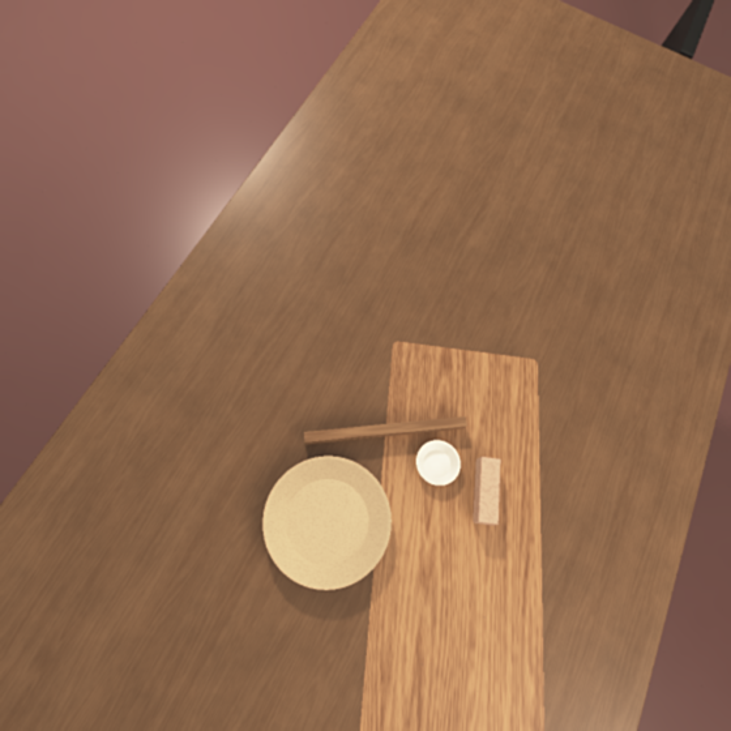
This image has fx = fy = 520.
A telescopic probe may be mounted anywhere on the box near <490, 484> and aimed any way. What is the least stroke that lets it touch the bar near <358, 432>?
4.5 cm
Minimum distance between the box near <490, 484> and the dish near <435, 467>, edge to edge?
2.5 cm
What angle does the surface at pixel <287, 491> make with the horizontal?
28°
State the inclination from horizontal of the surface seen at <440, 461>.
1°
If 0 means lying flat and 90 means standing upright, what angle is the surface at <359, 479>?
28°
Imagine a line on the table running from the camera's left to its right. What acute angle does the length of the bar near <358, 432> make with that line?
7°
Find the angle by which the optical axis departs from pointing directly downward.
21°
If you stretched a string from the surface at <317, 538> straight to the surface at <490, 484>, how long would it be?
23.2 cm
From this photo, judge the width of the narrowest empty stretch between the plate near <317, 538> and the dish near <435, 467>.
5.5 cm
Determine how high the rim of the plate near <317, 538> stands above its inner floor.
1.4 cm
